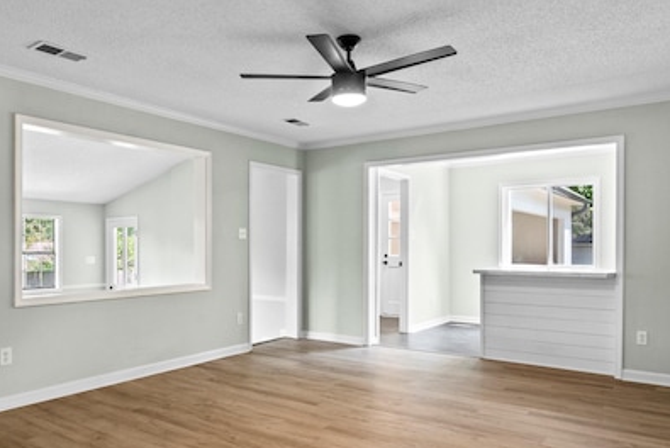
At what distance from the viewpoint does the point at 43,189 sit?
27.9 ft

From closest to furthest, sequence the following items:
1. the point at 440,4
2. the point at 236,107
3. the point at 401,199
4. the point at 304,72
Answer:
the point at 440,4 → the point at 304,72 → the point at 236,107 → the point at 401,199

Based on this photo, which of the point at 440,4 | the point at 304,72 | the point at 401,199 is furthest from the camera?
the point at 401,199

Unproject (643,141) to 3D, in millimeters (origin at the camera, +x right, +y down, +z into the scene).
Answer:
(2720, -723, 4994)

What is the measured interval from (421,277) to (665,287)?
11.4ft

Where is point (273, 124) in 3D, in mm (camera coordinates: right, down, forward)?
(-669, -1066, 5875)

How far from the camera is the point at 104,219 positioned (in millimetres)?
9831

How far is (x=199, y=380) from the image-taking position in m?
4.78

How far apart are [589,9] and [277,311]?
16.6ft

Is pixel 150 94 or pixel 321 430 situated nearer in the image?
pixel 321 430

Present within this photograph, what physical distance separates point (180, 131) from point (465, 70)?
2785 mm

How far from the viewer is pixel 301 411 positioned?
3.94 meters

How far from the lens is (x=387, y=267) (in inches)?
351

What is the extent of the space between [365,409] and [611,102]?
139 inches

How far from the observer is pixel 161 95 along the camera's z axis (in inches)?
186

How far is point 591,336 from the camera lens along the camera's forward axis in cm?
528

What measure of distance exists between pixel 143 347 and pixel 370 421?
236 centimetres

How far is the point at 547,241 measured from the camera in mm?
8008

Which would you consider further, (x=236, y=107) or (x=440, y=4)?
(x=236, y=107)

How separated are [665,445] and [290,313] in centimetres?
445

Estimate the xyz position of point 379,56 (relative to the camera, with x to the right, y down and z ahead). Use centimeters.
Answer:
(30, -116, 386)

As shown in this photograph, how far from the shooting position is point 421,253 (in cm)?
794
